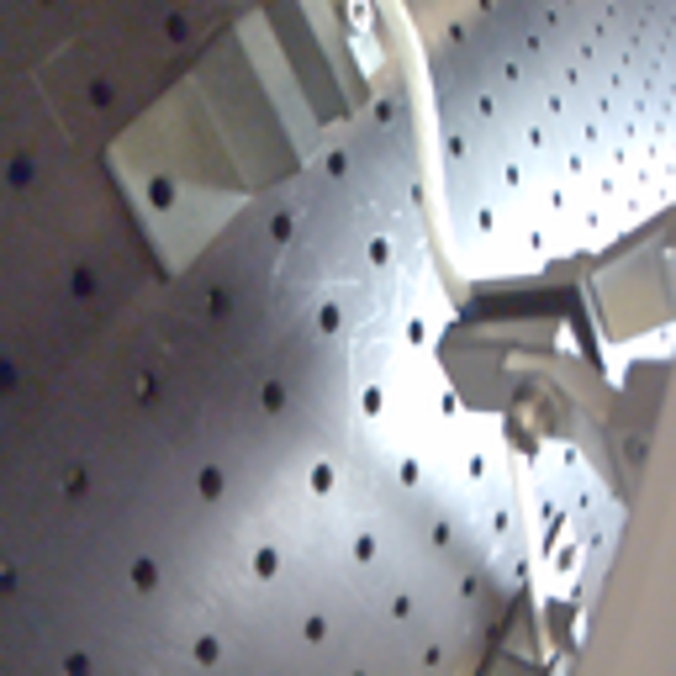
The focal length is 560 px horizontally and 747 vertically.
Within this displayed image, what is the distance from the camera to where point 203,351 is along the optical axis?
134mm

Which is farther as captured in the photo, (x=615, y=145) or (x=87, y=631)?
(x=615, y=145)

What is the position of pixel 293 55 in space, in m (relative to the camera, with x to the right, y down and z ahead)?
(-0.012, -0.053, 0.129)

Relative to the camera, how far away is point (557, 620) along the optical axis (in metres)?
0.205

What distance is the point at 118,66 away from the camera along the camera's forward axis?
120 millimetres

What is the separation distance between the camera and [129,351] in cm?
12.3

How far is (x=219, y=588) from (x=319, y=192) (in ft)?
0.281

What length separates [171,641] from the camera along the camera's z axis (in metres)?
0.128

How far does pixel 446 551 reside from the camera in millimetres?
188

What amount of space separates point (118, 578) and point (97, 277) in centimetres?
5.4

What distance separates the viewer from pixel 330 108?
5.22 inches

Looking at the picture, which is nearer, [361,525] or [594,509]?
[361,525]

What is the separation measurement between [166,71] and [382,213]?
0.073m

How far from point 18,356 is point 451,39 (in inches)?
6.39

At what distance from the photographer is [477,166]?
7.74 inches

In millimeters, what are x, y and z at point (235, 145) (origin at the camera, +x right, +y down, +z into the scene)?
(-26, -36, 131)

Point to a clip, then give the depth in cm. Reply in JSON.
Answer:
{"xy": [240, 118], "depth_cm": 12.4}

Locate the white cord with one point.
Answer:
(430, 187)

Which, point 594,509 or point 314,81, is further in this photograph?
point 594,509
